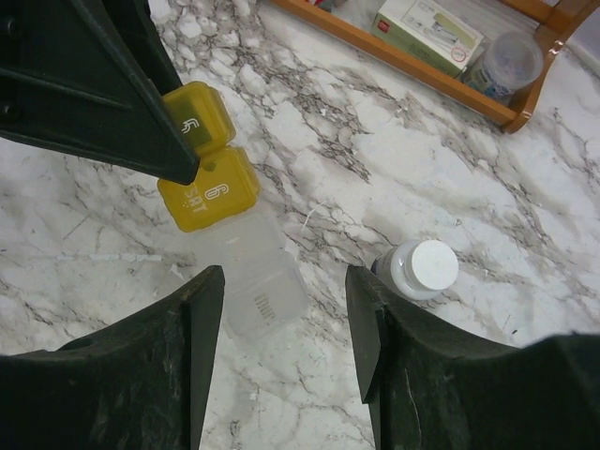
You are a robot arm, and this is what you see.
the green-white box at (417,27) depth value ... 39 centimetres
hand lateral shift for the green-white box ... 14 centimetres right
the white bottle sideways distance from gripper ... 9 centimetres right
